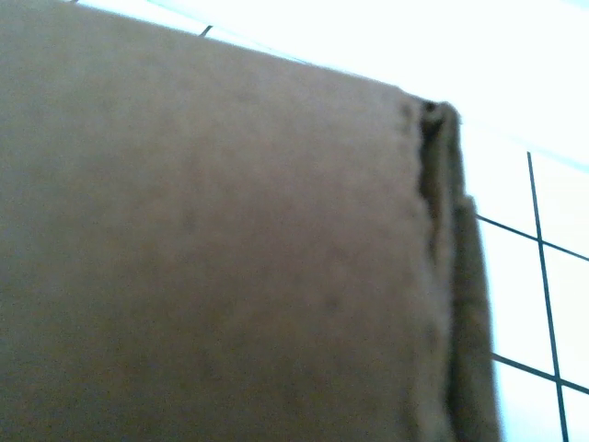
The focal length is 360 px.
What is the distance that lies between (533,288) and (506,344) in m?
0.051

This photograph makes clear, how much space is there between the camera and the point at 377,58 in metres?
0.323

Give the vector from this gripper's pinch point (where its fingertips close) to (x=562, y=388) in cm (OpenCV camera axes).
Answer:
(15.2, 5.9, 11.4)

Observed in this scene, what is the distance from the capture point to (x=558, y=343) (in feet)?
0.727

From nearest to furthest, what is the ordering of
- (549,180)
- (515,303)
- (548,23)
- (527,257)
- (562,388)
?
1. (562,388)
2. (515,303)
3. (527,257)
4. (548,23)
5. (549,180)

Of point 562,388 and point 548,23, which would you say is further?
point 548,23

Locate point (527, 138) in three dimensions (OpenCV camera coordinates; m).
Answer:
(0.214, -0.079, 0.329)

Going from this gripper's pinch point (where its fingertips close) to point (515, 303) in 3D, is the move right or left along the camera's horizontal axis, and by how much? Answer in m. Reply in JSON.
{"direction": "right", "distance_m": 0.140}

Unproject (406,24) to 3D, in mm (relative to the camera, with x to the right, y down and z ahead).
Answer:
(94, -168, 302)

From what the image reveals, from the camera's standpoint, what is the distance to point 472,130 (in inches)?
12.46

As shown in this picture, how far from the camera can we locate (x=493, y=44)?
295 millimetres

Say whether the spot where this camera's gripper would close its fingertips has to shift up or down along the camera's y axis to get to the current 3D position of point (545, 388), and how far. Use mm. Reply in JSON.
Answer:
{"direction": "down", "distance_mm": 58}

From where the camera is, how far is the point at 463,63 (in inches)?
12.27

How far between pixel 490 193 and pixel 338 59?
0.175 meters

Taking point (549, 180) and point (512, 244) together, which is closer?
point (512, 244)

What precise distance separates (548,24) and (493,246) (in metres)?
0.181

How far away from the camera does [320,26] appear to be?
0.318m

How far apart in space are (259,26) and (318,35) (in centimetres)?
5.3

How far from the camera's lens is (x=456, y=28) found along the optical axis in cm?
29.5

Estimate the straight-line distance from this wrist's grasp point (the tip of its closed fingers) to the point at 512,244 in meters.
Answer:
0.225

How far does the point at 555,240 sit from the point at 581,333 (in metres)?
0.070

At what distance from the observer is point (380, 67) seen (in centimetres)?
32.7

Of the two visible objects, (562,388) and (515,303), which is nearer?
(562,388)

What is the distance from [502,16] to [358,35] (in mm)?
112

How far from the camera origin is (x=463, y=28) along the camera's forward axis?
0.963 ft

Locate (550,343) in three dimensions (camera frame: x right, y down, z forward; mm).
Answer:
(157, 73, 221)

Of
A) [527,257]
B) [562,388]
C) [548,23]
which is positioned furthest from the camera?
[548,23]
